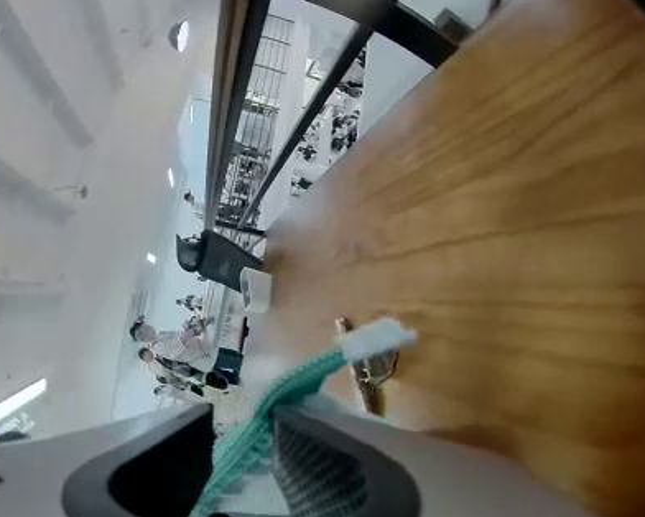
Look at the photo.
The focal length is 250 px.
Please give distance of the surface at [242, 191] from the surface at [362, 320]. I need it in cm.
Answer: approx 505.0 cm
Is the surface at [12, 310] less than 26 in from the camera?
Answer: no
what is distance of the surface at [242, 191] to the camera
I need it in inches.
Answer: I'd say 191.7 in.
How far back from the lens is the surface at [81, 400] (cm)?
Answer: Its depth is about 242.6 cm.
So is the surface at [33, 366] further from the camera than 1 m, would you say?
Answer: yes
